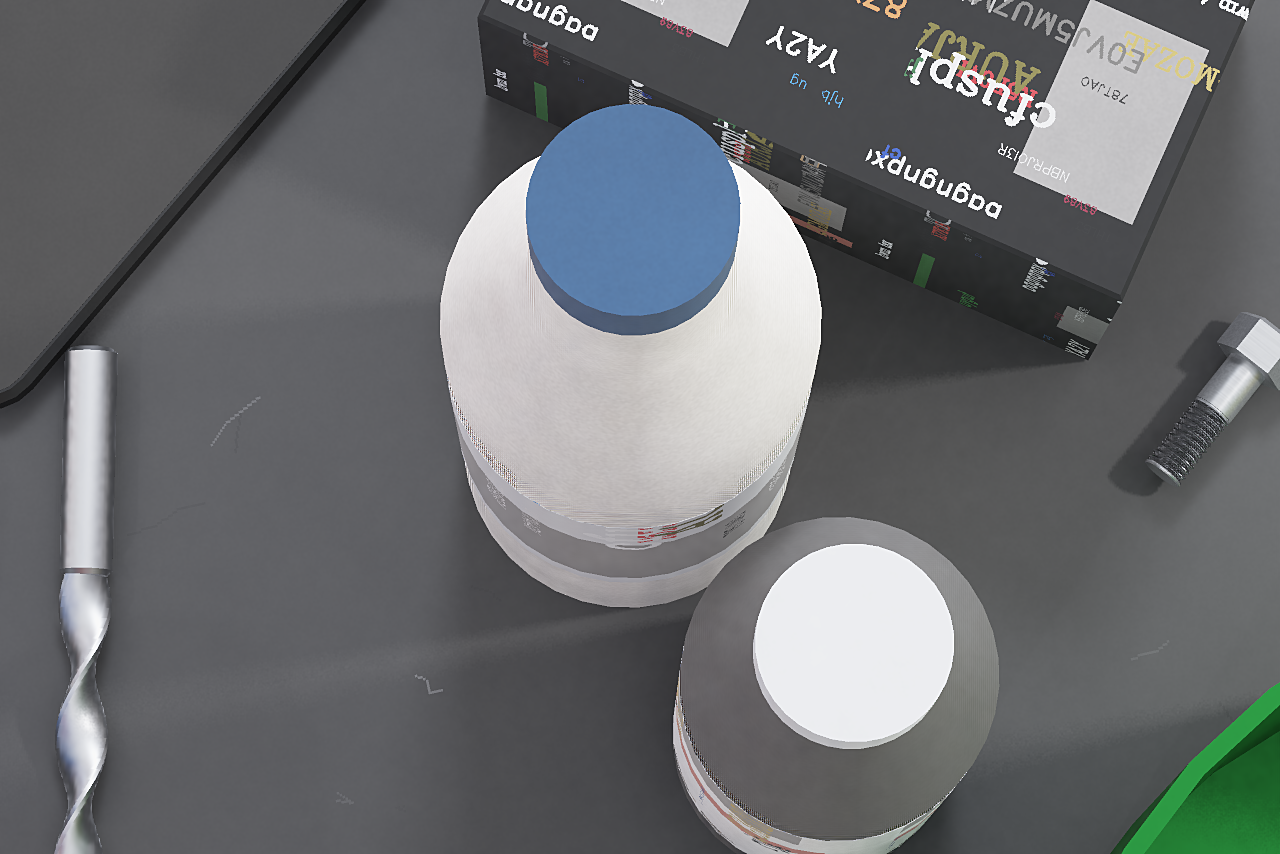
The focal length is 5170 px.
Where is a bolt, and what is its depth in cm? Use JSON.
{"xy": [1221, 395], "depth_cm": 93.9}
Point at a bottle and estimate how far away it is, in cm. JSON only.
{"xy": [832, 690], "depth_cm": 77.7}
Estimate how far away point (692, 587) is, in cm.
93.2
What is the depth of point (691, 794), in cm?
91.6
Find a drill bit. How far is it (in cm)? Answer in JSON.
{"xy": [85, 580], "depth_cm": 93.6}
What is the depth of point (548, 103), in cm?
93.8
